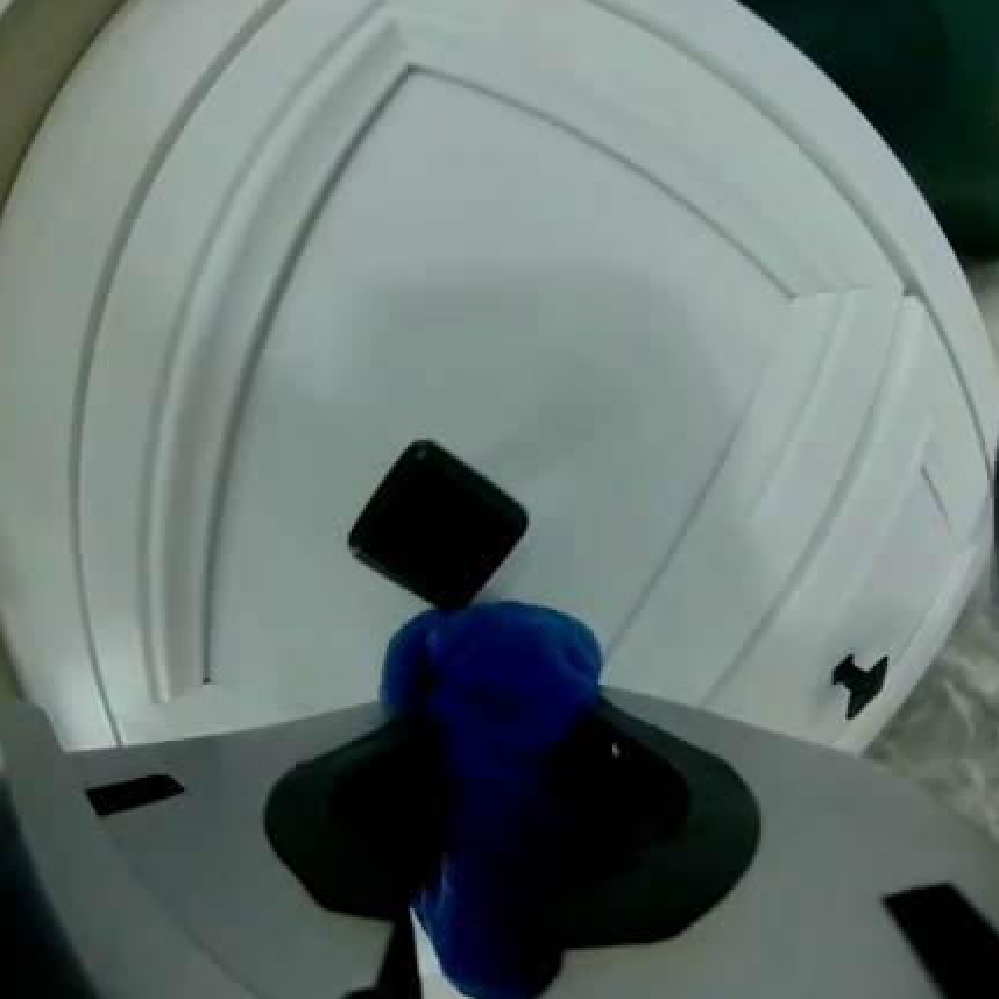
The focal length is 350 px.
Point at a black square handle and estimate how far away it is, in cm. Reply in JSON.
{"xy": [438, 520], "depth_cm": 7.1}
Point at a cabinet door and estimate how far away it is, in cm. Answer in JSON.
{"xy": [522, 296], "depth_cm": 7.4}
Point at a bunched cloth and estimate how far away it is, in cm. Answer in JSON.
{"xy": [487, 688], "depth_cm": 8.5}
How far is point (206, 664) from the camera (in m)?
0.094
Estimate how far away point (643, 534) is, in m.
0.096
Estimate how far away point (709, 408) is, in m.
0.087
